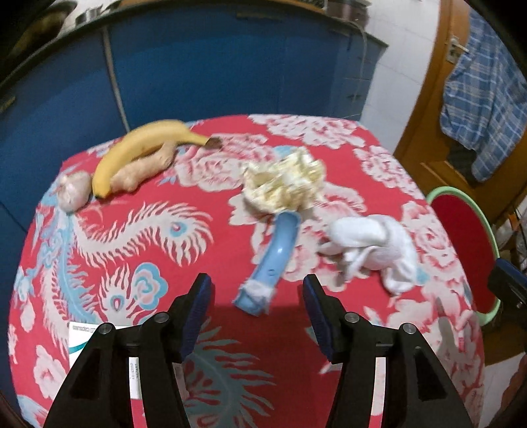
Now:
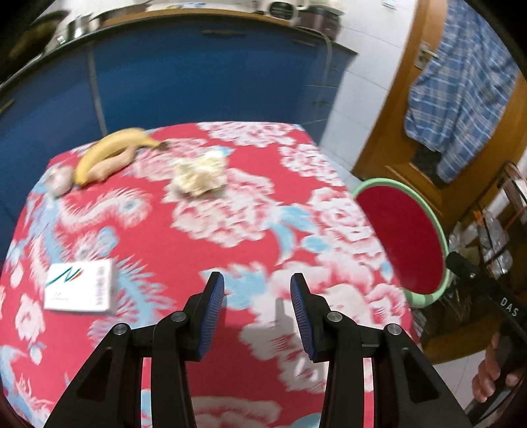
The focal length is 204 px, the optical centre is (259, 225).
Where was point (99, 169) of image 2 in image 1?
[128, 173]
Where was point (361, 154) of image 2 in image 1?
[396, 151]
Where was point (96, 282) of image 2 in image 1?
hidden
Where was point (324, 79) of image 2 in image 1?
[359, 71]
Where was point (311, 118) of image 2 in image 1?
[347, 113]
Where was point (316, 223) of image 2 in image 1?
[415, 248]
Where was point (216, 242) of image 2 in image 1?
hidden
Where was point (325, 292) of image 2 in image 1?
[428, 329]
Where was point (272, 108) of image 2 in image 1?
[310, 102]
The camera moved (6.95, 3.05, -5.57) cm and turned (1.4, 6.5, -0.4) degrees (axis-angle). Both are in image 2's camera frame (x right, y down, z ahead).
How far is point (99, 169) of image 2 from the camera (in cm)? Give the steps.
Same point in image 1: (128, 173)
Lens distortion: too large to triangulate
Depth by eye ≈ 21.5 cm
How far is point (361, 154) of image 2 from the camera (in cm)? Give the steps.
Same point in image 1: (396, 151)
Lens distortion: too large to triangulate
Depth by eye ≈ 113.2 cm
